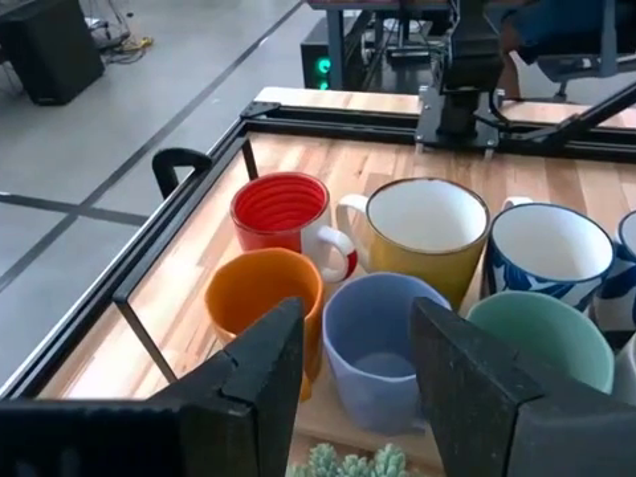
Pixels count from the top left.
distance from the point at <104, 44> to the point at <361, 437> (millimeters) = 4658
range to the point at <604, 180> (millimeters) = 602
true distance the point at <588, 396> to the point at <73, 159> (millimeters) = 2922
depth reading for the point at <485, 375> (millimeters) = 68
